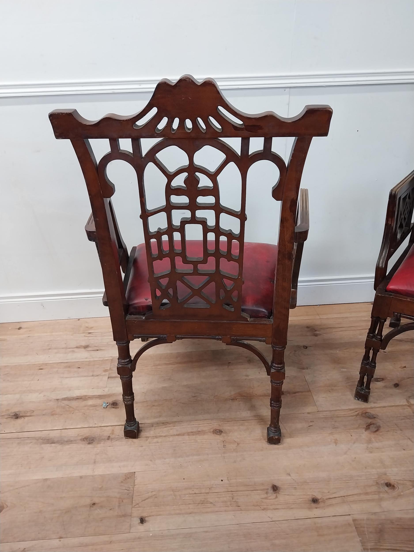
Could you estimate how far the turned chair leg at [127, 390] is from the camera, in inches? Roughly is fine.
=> Its depth is about 75 in.
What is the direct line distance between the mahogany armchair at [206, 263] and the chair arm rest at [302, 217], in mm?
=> Looks like 313 mm.
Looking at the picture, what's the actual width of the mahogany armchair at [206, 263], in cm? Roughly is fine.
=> 60 cm
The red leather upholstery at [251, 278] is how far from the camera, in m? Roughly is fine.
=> Maybe 1.78 m.
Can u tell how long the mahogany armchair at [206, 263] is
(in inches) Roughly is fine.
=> I'd put the mahogany armchair at [206, 263] at 41 in.
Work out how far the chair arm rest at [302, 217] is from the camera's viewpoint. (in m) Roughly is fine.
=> Depth: 1.76 m.
